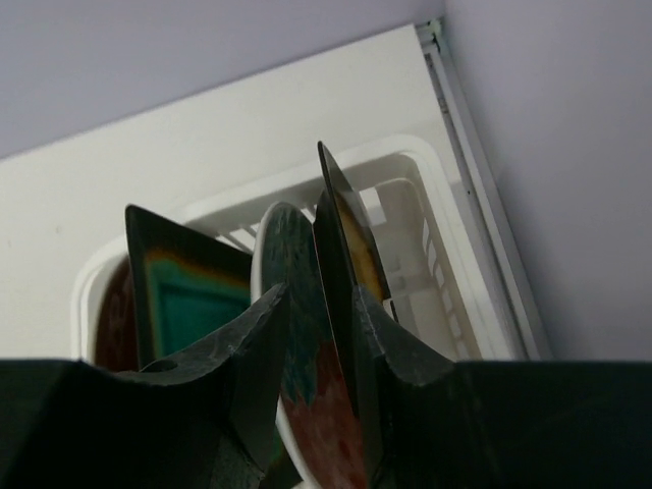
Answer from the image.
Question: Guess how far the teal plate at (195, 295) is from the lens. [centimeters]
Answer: 30.6 centimeters.

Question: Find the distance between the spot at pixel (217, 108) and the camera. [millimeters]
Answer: 525 millimeters.

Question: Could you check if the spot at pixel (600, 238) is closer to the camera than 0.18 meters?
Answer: No.

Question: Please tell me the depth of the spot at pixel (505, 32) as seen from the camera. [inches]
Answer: 12.9 inches.

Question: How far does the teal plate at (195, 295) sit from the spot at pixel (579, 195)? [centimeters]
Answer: 28.7 centimeters.

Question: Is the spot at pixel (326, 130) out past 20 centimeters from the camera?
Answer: Yes.

